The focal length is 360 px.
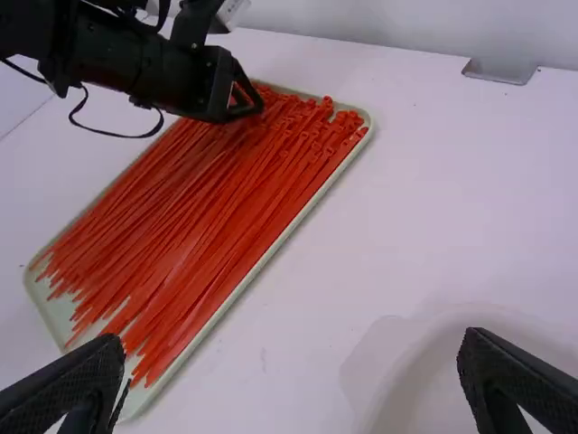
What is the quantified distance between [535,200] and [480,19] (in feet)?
0.711

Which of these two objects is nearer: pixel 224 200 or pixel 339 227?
pixel 339 227

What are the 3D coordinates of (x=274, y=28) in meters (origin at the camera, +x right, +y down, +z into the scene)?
(-0.027, -0.320, 0.585)

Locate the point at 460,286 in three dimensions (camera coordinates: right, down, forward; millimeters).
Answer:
(124, 48, 258)

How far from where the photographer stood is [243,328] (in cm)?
29.6

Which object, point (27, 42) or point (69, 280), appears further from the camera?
point (69, 280)

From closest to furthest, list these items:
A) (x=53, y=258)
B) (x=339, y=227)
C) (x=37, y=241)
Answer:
(x=339, y=227)
(x=53, y=258)
(x=37, y=241)

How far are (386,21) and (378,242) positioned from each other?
31.0 cm

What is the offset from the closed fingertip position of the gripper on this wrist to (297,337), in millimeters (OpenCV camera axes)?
(5, 56, 181)

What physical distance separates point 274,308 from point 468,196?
18.8 cm

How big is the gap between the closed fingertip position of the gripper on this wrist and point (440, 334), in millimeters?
148

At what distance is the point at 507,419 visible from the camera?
0.262ft

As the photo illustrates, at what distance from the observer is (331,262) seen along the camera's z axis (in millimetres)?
303

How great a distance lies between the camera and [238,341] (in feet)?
0.955

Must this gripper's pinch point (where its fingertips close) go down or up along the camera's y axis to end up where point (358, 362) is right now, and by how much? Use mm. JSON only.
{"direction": "down", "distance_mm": 50}

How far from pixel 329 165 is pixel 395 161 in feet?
0.208

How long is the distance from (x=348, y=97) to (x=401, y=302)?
0.256 meters

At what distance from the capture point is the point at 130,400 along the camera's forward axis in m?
0.289

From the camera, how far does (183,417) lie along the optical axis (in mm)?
271

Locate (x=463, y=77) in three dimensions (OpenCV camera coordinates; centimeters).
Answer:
(18.5, -15.3, 37.4)

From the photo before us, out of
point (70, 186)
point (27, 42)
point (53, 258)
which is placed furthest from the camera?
point (70, 186)

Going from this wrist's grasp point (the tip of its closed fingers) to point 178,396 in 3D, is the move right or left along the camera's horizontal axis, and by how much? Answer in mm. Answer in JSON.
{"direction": "left", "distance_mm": 90}

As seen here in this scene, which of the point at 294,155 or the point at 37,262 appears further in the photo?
the point at 37,262

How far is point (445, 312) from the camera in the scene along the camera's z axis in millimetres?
252

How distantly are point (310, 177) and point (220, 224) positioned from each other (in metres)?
0.099

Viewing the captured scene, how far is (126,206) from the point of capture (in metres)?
0.418

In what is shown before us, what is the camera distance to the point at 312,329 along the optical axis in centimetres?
27.6
